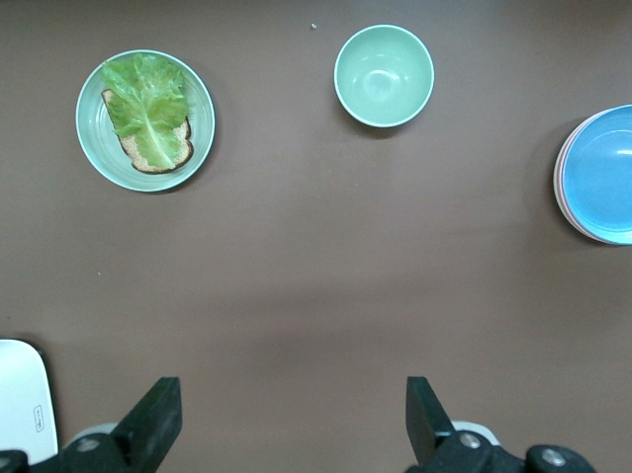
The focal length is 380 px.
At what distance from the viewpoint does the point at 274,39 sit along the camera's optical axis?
1.842 feet

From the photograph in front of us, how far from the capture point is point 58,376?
1.979ft

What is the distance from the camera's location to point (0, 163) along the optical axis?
1.898ft

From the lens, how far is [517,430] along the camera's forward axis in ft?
1.971

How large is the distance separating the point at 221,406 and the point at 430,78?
0.580 meters

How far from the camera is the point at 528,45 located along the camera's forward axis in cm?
55.8

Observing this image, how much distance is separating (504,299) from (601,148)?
10.35 inches

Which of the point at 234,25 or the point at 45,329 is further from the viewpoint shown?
the point at 45,329

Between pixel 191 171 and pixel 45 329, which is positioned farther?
pixel 45 329

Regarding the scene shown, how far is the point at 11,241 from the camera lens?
588mm

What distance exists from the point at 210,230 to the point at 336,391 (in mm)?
319

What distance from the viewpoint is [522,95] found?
1.849 feet

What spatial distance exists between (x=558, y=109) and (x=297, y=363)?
1.808 feet

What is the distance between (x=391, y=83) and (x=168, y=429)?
53.6cm

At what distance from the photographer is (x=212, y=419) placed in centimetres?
60.4

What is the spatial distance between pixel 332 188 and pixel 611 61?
17.65 inches

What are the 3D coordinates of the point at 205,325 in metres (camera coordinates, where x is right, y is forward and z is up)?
(-0.172, 0.593, -0.138)

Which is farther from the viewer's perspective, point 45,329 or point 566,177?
point 45,329

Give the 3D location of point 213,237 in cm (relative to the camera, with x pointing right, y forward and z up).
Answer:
(-15.6, 58.3, -0.2)

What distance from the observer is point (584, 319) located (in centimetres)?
58.8

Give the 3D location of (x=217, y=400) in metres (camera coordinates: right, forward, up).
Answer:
(-0.157, 0.602, -0.260)
